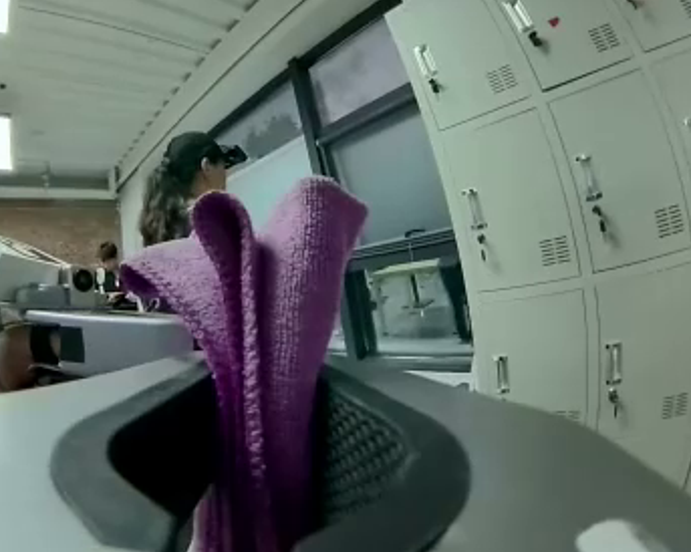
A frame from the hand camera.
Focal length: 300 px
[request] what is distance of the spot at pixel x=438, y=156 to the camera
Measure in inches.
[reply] 33.5 in
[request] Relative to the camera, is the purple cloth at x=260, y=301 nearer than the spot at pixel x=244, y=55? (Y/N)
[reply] Y
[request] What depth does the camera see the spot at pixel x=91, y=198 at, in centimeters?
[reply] 342.5 cm
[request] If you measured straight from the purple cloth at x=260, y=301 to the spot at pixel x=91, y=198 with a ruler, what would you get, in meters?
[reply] 5.089 m
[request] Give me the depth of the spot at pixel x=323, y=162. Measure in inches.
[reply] 78.2 in
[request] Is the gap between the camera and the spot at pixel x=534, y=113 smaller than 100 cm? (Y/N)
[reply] Y
